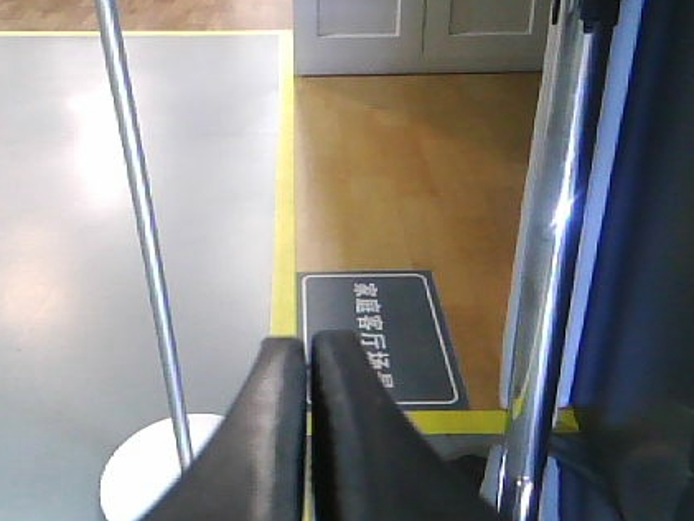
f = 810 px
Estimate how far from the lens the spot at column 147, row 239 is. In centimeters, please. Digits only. 105.0
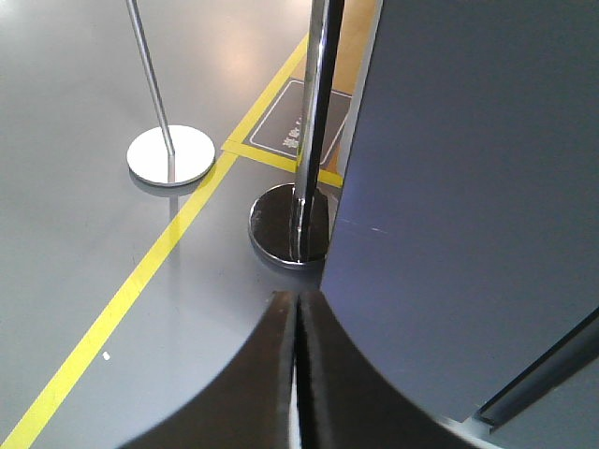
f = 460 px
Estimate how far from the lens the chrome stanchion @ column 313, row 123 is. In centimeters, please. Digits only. 106.2
